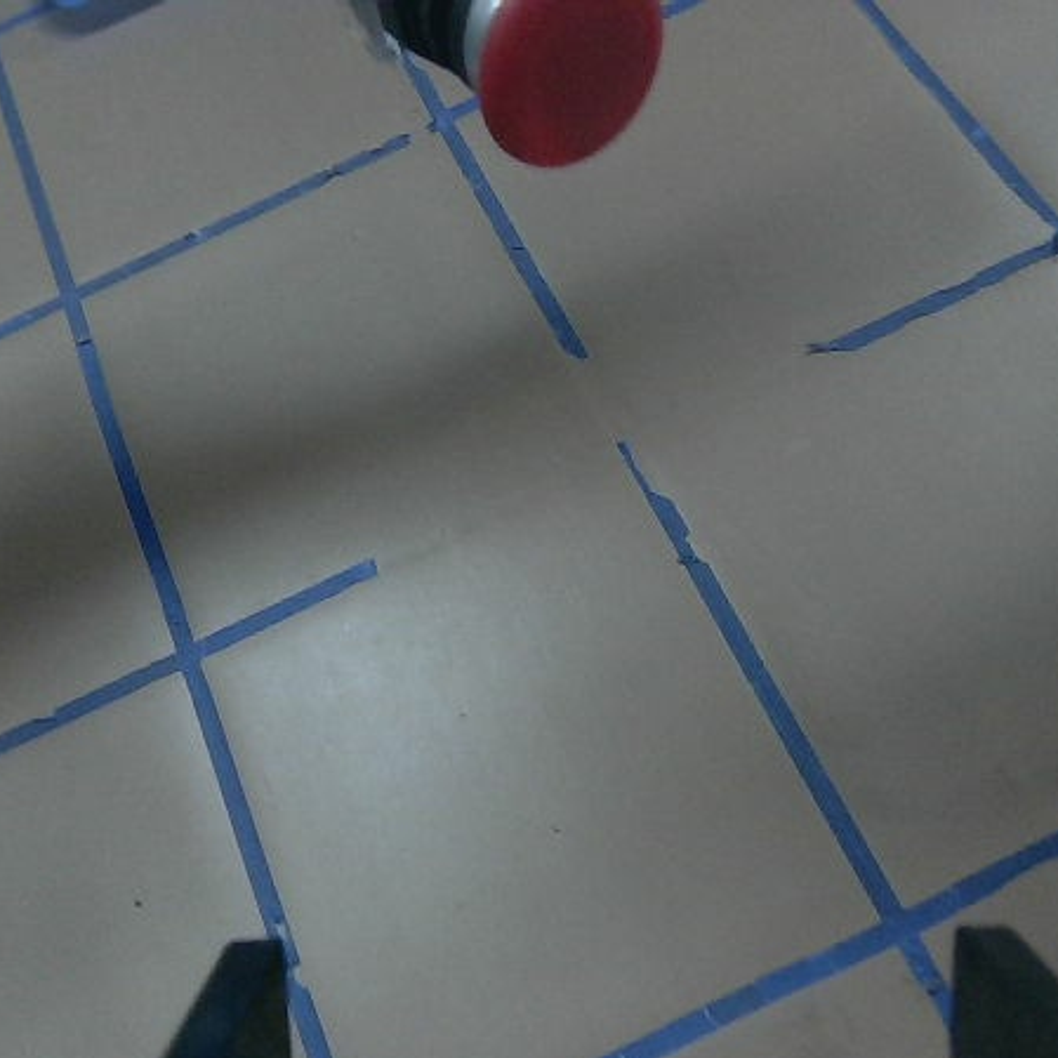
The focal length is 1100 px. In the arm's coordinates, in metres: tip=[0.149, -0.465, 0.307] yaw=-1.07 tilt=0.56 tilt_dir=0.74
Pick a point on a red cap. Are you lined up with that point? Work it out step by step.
Red cap: pixel (566, 69)
Spot straight below the gripper: (691, 1038)
Gap right in the image ~ -0.002 m
Gap up in the image ~ 0.193 m
Image right, in the arm's axes = (cos(yaw), sin(yaw)) = (cos(-1.07), sin(-1.07)) = (0.480, -0.877)
Image up, in the arm's axes = (-sin(yaw), cos(yaw)) = (0.877, 0.480)
Move = gap right * image right + gap up * image up = -0.002 * (0.480, -0.877) + 0.193 * (0.877, 0.480) = (0.168, 0.094) m
Goal = tip + move = (0.149, -0.465) + (0.168, 0.094) = (0.317, -0.371) m
Distance to move = sqrt(0.168**2 + 0.094**2) = 0.193 m
Lined up (within 0.02 m)? 0.193 >= 0.02, so no
